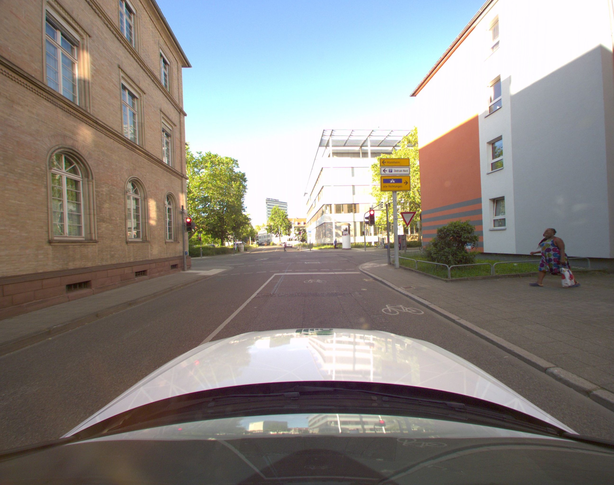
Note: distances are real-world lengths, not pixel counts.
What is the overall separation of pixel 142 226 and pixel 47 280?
4896 millimetres

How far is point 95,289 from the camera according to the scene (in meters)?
7.64

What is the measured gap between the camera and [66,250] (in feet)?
22.4

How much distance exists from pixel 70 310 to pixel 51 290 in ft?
3.87

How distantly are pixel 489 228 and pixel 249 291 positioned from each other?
11832mm

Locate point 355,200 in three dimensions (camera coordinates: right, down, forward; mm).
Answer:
(9092, -8345, 47647)

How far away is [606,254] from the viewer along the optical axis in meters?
7.27

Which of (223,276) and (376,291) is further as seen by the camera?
(223,276)

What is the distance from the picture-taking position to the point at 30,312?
5721mm

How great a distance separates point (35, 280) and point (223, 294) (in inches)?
181

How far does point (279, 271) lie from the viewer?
12.2 m

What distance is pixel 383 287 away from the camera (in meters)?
7.71

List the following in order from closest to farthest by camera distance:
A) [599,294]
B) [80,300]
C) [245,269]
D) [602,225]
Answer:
[599,294] → [80,300] → [602,225] → [245,269]

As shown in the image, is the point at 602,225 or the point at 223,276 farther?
the point at 223,276

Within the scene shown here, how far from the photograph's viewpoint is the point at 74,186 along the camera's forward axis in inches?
303

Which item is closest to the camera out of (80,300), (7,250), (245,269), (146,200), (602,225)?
(7,250)

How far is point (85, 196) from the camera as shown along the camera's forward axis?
25.3 ft

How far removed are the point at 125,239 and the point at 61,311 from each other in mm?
4158

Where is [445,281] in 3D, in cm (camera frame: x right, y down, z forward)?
(449, 132, 767)

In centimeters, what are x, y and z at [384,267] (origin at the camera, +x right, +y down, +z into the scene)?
(390, 137, 1226)

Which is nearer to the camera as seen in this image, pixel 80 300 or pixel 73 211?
pixel 80 300

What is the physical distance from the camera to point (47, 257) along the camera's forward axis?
6305 mm

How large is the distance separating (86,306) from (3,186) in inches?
130
